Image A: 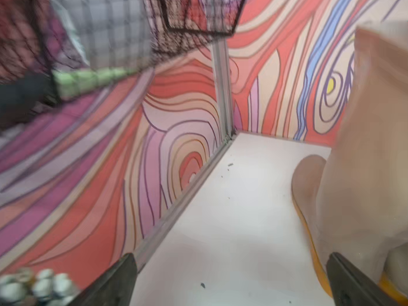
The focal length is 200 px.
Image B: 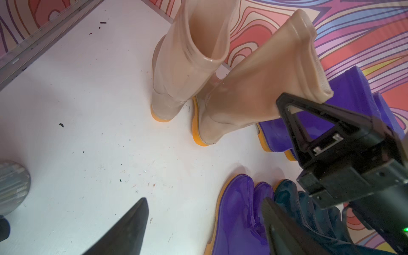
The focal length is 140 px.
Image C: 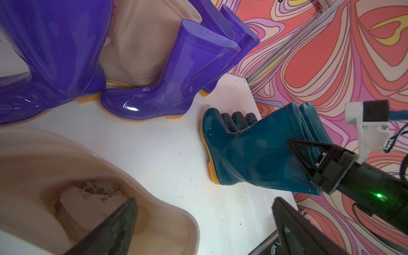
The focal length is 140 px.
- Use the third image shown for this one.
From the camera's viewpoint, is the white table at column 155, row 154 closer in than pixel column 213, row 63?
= No.
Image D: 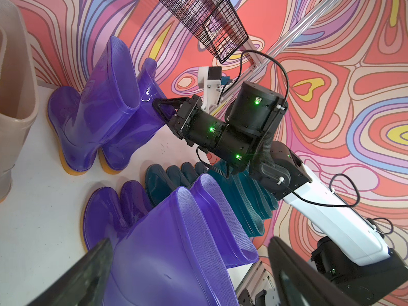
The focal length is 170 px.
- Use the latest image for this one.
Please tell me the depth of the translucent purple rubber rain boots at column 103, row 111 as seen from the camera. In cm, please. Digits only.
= 26.4
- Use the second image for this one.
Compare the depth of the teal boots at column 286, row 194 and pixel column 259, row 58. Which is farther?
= teal boots at column 286, row 194
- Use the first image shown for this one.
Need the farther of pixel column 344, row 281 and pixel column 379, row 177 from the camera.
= pixel column 379, row 177
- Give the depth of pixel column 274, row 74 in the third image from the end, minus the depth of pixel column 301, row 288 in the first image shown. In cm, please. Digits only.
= -5.1
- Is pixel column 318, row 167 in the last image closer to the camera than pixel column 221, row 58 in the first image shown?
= No.
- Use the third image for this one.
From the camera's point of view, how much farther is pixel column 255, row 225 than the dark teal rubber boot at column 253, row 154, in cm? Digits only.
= 12.8
